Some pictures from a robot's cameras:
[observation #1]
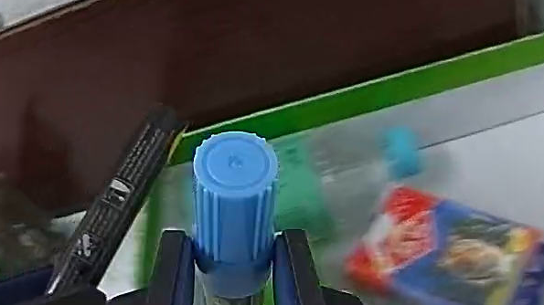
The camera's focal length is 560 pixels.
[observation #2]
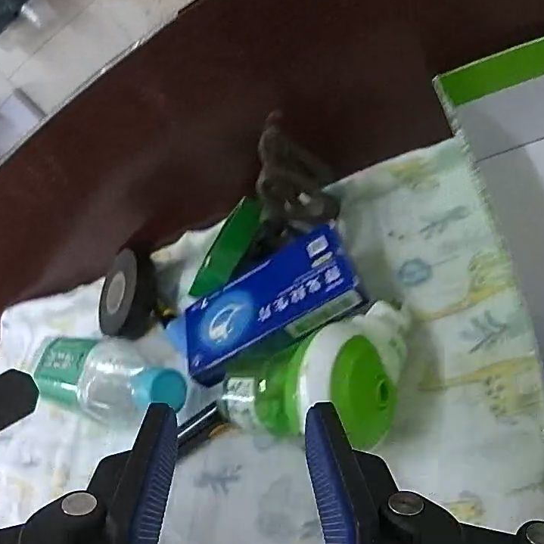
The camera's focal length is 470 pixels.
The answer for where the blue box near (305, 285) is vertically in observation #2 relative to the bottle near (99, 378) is up.
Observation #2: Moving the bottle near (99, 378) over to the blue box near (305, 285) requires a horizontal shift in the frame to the right.
